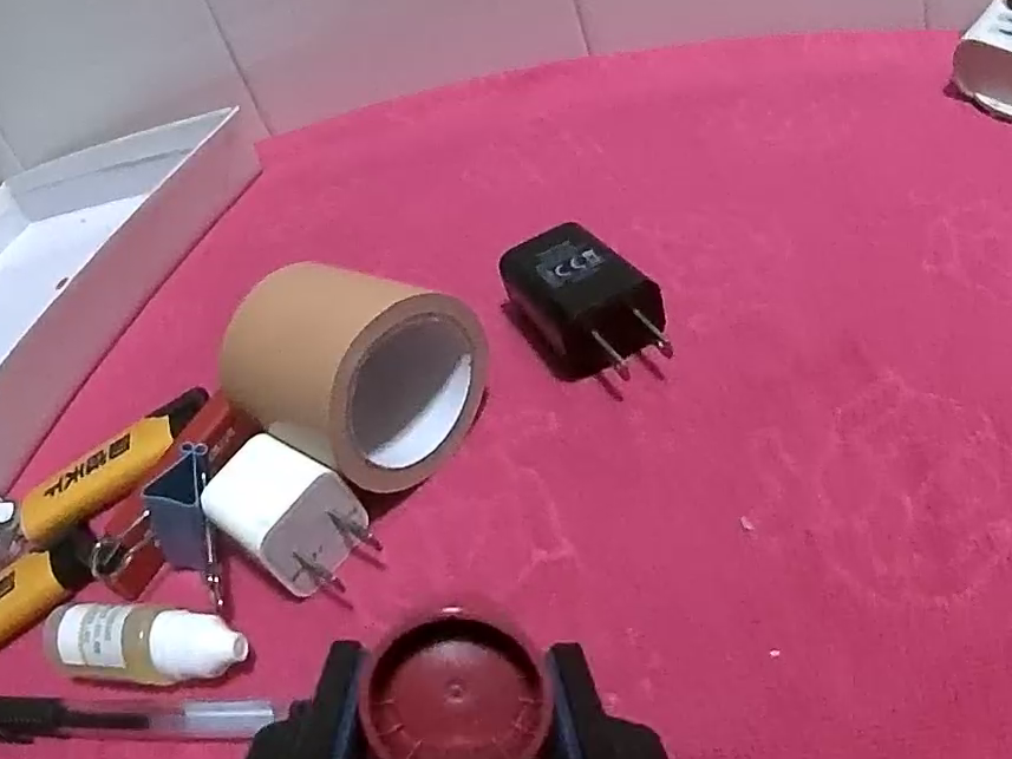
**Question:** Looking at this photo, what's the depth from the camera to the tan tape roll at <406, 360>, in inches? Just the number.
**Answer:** 6.9

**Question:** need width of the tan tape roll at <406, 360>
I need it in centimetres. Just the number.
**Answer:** 4.3

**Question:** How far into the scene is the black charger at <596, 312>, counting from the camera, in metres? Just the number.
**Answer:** 0.176

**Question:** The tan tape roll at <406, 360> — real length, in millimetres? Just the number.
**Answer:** 65

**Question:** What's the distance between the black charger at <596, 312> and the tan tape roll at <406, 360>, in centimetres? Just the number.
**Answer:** 4.9

